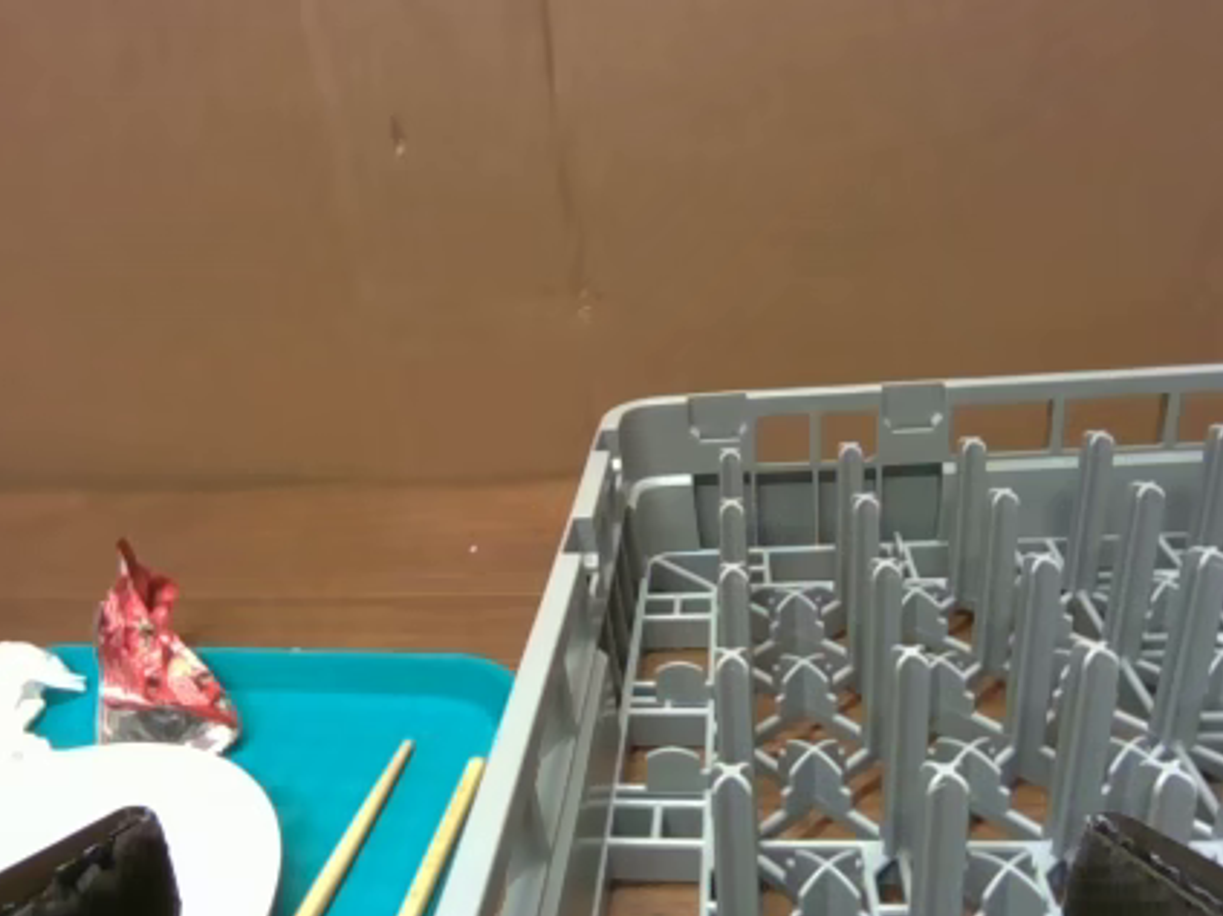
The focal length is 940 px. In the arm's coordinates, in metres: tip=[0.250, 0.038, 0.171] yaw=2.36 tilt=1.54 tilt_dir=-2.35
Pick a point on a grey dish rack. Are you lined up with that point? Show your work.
Grey dish rack: pixel (813, 764)
Where the gripper would land if it went straight down: below the image
Gap right in the image ≈ 0.053 m
Gap up in the image ≈ 0.185 m
Image right, in the arm's axes = (cos(yaw), sin(yaw)) = (cos(2.36), sin(2.36)) = (-0.710, 0.704)
Image up, in the arm's axes = (-sin(yaw), cos(yaw)) = (-0.704, -0.710)
Move = gap right * image right + gap up * image up = 0.053 * (-0.710, 0.704) + 0.185 * (-0.704, -0.710) = (-0.168, -0.094) m
Goal = tip + move = (0.250, 0.038) + (-0.168, -0.094) = (0.082, -0.056) m
Length of the move = sqrt((-0.168)^2 + (-0.094)^2) = 0.193 m
Lined up (within 0.02 m)? 0.193 >= 0.02, so no
